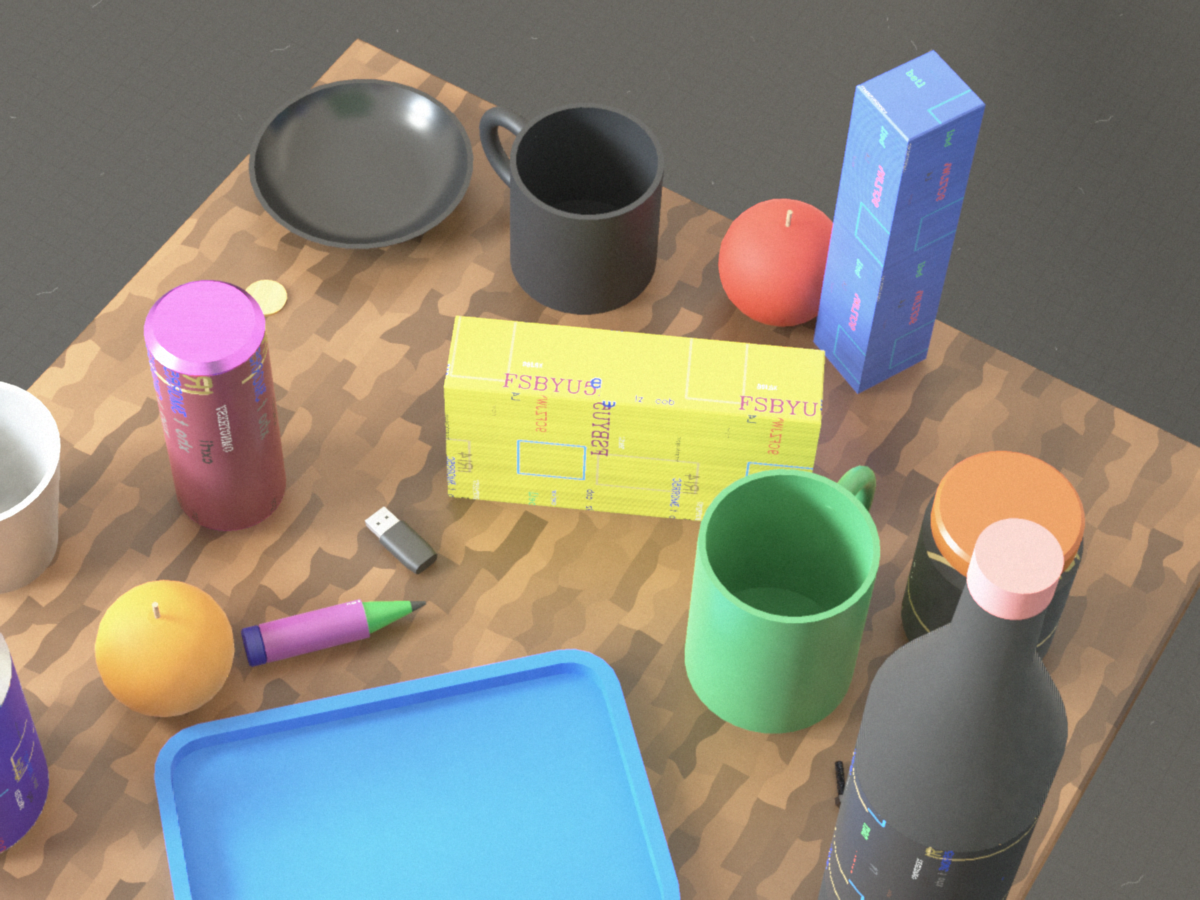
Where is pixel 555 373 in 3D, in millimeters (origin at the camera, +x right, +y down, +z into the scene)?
(-20, -35, 1132)

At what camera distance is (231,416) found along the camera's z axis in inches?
43.59

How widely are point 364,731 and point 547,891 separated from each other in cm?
11.4

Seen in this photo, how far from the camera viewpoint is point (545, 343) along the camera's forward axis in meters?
1.141

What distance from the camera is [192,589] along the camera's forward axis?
111.1 cm

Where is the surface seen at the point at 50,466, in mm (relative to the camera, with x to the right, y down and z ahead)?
(-247, 7, 1113)

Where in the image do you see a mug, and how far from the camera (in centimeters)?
(786,572), 116.0 centimeters

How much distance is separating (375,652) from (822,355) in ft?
0.818

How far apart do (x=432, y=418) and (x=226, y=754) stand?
0.682 ft

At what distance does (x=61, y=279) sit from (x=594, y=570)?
3.440 feet

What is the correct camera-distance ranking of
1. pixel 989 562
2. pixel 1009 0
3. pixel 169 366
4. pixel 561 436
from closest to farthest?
pixel 989 562 < pixel 169 366 < pixel 561 436 < pixel 1009 0

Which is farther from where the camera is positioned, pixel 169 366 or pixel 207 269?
pixel 207 269

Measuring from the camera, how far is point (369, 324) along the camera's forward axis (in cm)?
125.9

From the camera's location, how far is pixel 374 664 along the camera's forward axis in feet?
3.764

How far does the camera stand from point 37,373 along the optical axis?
6.712 ft

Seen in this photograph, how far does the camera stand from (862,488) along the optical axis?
3.705 feet

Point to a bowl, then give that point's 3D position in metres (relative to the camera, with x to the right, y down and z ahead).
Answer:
[360, 163], at (-0.127, -0.152, 1.315)

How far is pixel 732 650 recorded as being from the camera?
42.70 inches

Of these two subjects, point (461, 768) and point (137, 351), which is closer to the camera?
point (461, 768)
